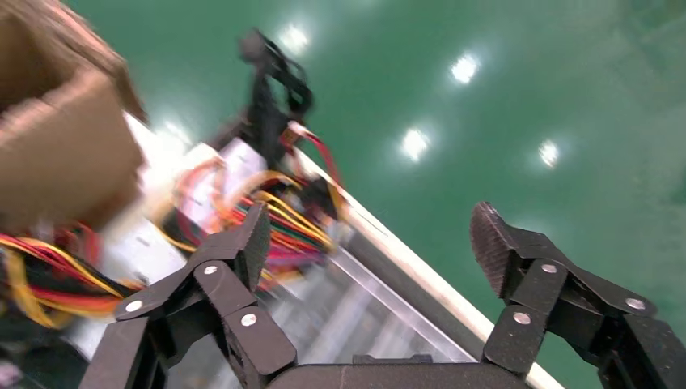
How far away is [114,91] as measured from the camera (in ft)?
0.857

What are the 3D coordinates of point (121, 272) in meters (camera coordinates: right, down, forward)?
(-0.149, 0.049, 0.233)

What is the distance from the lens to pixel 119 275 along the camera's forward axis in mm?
232

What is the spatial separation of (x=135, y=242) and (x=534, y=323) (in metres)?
0.251

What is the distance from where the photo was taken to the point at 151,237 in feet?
0.823

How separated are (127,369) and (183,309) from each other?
0.069 ft

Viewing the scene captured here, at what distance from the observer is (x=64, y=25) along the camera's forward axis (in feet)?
0.844

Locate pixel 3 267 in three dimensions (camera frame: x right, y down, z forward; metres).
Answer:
(-0.186, 0.038, 0.190)

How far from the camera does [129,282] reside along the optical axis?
0.759 ft

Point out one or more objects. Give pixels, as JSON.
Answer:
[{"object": "blurred wires", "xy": [279, 223]}]

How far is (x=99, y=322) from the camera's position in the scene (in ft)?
0.736

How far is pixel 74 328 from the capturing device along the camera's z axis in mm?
220

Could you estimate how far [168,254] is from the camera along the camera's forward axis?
0.250 m
